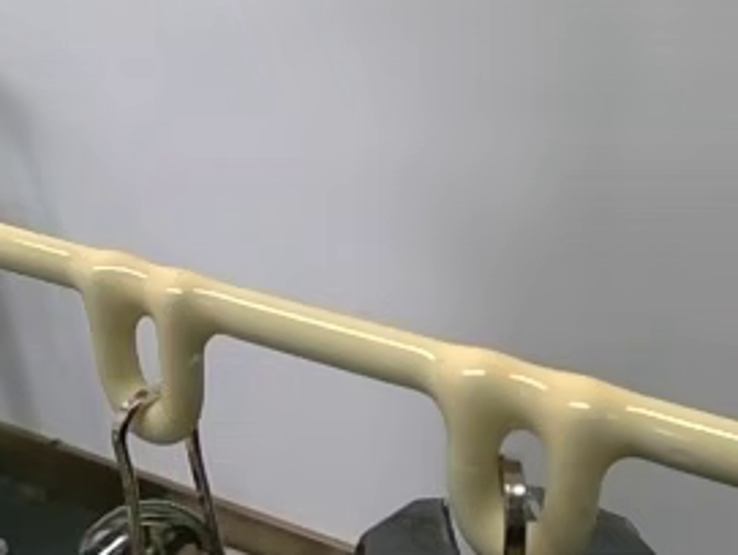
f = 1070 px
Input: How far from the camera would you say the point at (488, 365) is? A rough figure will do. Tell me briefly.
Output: Around 9 centimeters.
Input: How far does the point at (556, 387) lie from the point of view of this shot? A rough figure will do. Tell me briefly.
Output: 9 centimeters.
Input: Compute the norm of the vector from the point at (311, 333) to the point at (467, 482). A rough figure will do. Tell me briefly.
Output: approx 2 centimeters
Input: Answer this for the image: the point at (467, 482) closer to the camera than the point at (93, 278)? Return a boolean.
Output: true
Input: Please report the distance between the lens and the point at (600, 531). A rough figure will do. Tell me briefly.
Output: Depth: 8 centimeters.
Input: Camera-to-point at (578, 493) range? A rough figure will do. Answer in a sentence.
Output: I'd say 8 centimeters.
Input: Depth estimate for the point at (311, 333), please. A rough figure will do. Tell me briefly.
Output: About 10 centimeters from the camera.
